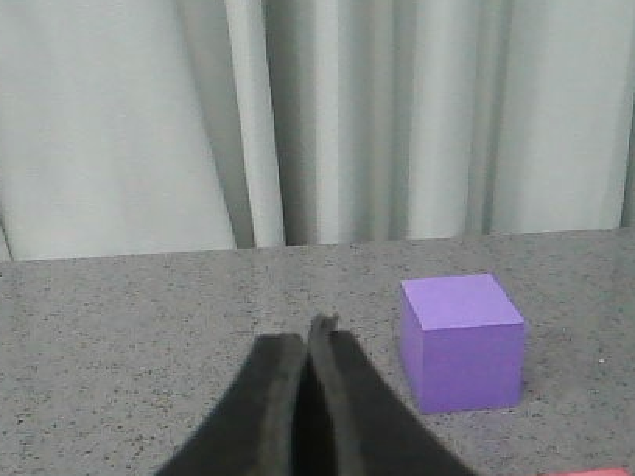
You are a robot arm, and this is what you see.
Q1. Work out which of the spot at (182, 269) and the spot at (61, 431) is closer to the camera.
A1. The spot at (61, 431).

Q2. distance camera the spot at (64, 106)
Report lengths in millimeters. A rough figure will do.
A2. 623 mm.

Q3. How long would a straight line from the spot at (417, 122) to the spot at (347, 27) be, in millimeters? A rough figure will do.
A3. 105 mm.

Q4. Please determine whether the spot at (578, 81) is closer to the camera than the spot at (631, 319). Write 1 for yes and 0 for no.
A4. 0

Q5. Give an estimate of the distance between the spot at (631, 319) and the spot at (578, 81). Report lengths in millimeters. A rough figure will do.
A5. 210 mm.

